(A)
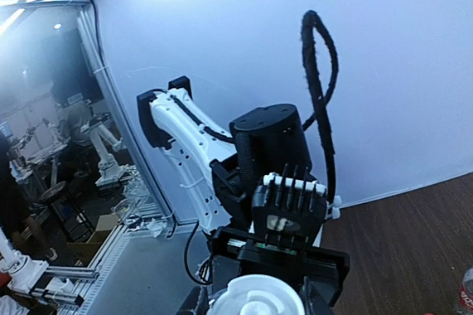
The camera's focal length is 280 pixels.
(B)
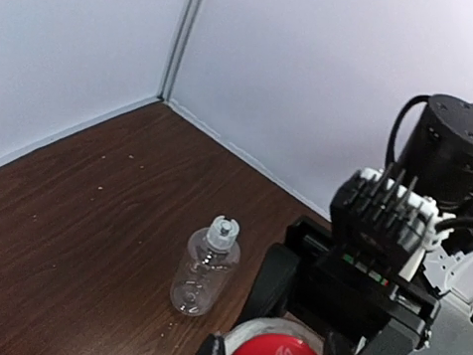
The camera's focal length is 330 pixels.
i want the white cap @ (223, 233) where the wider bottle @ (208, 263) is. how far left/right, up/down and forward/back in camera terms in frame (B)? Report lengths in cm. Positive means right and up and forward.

(-1.9, -3.9, 1.3)

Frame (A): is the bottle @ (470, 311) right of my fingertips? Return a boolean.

True

